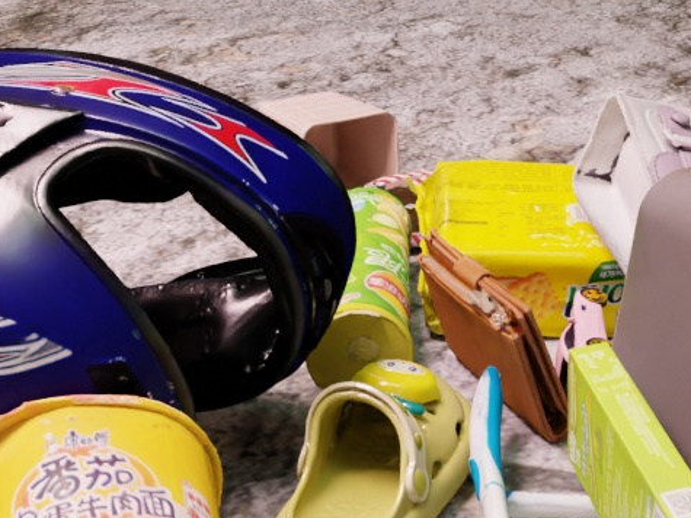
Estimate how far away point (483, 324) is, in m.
0.84
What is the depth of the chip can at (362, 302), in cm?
95.4
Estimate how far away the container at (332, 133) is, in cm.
116.9
